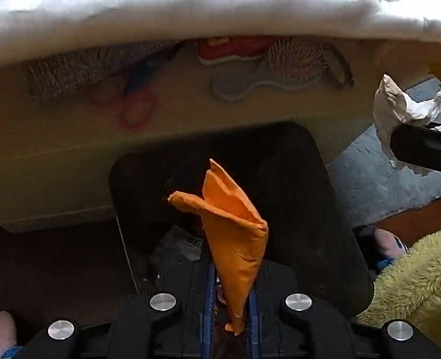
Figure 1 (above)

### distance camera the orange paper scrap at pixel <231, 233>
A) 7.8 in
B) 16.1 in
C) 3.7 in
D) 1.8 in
C)

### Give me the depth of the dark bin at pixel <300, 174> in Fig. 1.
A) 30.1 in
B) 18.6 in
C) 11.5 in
C)

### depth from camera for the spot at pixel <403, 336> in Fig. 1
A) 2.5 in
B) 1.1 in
A)

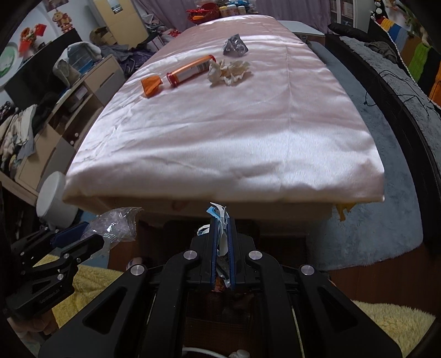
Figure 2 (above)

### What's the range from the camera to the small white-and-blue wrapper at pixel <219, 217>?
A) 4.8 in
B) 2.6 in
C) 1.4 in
A)

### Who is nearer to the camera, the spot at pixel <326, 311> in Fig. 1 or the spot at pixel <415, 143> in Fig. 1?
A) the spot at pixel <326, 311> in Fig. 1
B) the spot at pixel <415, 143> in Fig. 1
A)

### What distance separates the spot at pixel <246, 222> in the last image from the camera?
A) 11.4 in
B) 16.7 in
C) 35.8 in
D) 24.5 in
A)

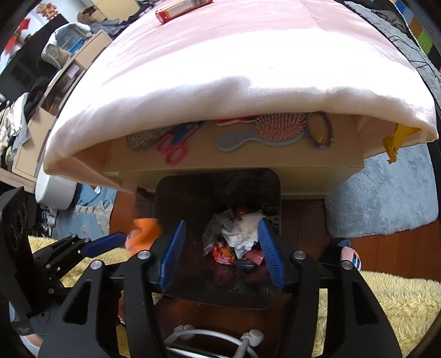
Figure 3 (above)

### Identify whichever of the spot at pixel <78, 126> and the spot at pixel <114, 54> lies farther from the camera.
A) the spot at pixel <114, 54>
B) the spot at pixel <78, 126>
A)

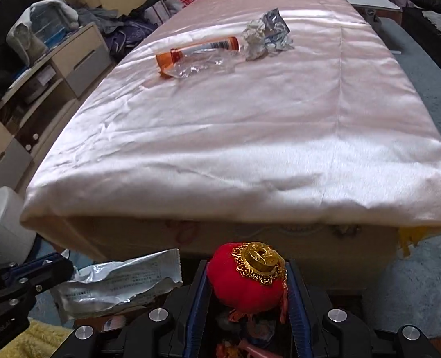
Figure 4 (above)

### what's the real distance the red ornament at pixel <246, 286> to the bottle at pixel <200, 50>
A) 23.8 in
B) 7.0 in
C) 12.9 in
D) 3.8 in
C)

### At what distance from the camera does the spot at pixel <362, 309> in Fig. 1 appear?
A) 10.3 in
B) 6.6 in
A)

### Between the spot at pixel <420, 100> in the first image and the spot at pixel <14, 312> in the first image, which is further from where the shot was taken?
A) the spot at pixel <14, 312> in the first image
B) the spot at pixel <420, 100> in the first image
B)

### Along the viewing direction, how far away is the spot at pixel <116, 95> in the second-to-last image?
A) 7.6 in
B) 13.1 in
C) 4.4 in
C)

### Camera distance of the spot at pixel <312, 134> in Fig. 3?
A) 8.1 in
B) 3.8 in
A)

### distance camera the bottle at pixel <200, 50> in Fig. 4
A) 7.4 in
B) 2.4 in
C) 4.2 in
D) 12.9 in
D)

